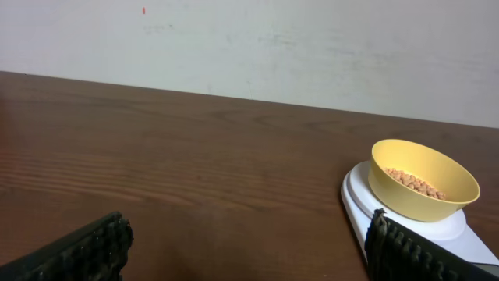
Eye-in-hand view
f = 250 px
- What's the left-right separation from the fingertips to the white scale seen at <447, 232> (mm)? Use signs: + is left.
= -220
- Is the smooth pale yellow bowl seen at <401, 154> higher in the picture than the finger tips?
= yes
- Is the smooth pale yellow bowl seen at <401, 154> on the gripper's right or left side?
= right
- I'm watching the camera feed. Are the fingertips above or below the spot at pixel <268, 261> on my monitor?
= above
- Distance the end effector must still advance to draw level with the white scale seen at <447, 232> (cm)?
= 13.6
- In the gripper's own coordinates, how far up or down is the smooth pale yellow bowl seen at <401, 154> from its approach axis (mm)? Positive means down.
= 102
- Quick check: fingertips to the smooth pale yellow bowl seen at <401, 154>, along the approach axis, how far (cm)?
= 24.1
